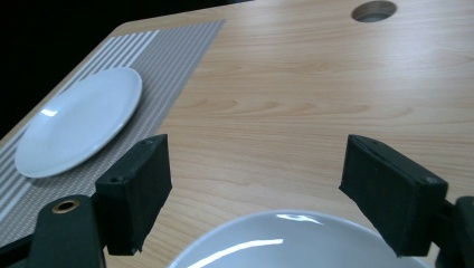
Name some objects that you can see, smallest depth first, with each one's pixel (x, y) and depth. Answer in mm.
white plate: [281, 238]; 158 mm
white plate: [75, 124]; 366 mm
gray striped placemat: [164, 59]; 401 mm

